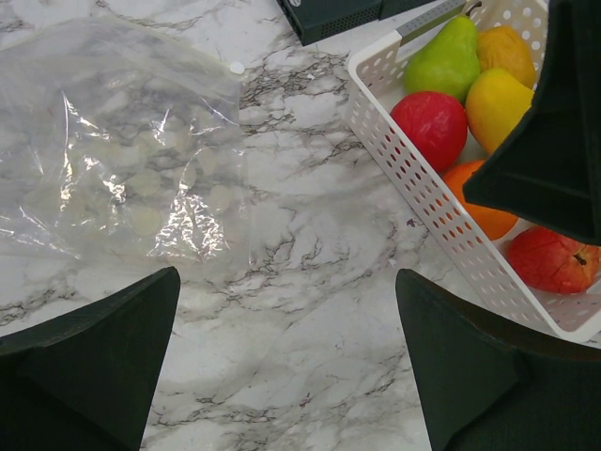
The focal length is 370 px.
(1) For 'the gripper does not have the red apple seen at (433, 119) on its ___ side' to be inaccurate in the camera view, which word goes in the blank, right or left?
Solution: right
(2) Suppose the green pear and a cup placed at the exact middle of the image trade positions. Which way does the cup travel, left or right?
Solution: right
